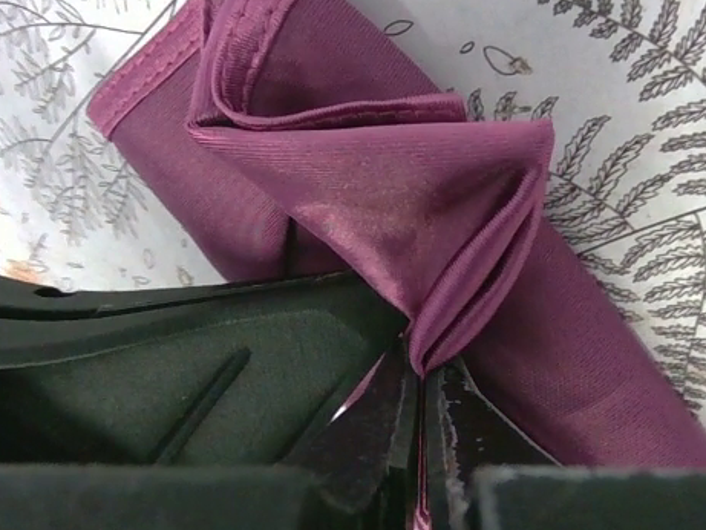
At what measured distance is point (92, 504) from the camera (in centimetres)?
3.4

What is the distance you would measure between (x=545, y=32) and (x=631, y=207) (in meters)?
0.034

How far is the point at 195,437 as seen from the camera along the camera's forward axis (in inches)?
5.61

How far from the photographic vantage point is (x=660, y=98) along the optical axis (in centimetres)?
10.4

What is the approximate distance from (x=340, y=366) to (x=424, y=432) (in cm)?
4.9

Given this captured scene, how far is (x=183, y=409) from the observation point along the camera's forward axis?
0.463ft

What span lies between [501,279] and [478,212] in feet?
0.041

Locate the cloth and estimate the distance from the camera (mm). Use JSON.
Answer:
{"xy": [385, 190], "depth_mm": 117}

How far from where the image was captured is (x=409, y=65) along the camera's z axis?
0.415 feet

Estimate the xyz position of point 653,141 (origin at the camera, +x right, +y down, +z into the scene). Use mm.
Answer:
(51, -21, 108)

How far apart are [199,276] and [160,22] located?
0.243 feet

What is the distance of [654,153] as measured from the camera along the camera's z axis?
109mm

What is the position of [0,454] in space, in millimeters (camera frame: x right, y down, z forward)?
(-67, 37, 135)

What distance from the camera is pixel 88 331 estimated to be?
0.135m

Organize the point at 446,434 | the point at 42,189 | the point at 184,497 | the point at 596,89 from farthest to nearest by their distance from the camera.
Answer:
the point at 42,189, the point at 596,89, the point at 446,434, the point at 184,497

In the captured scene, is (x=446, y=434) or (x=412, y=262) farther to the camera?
(x=412, y=262)

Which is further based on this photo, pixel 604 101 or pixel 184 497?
pixel 604 101

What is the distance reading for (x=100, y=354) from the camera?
0.135 meters
